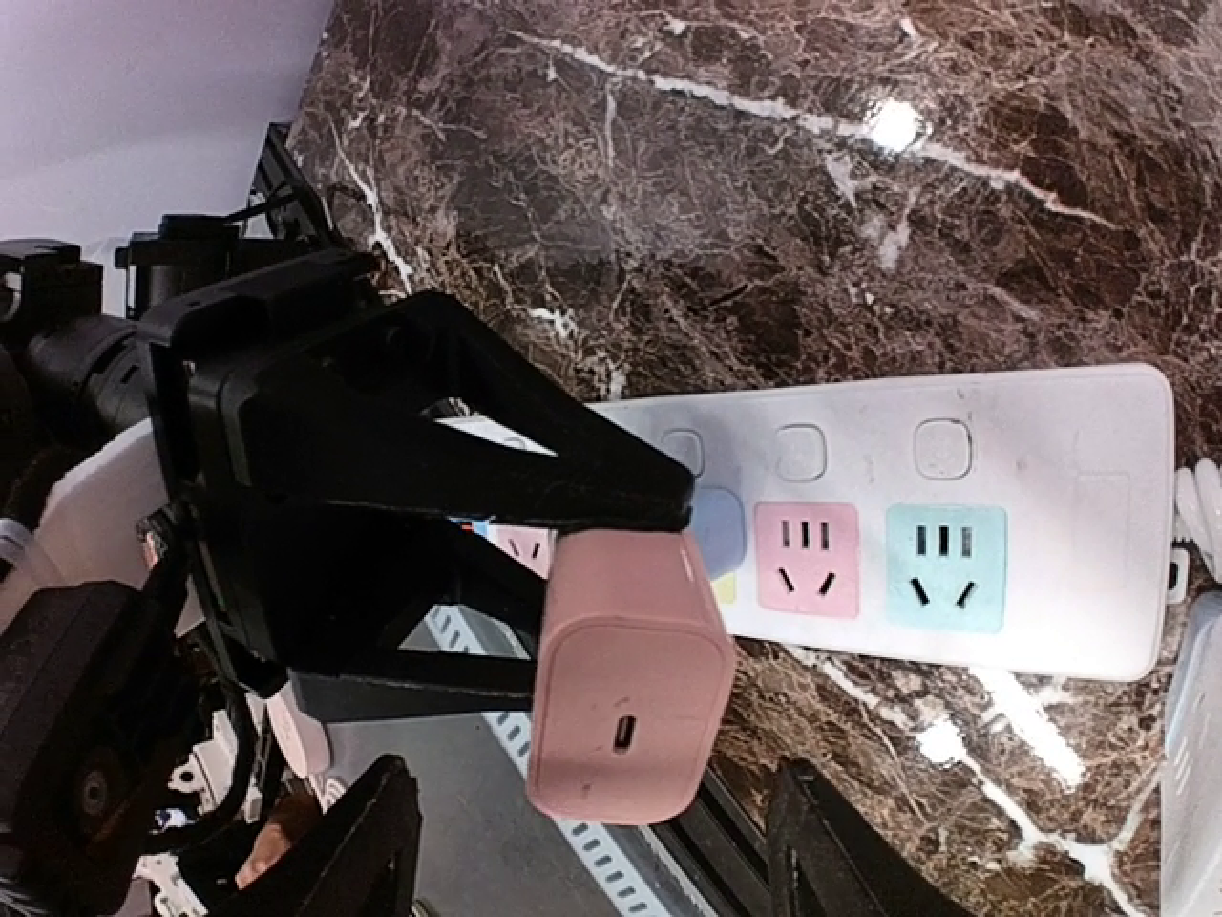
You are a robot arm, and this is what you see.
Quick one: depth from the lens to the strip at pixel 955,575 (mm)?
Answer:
151 mm
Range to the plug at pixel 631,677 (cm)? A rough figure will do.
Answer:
9 cm
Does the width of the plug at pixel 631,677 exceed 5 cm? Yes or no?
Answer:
no
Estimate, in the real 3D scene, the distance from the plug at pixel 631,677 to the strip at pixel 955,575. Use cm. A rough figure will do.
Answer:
11 cm
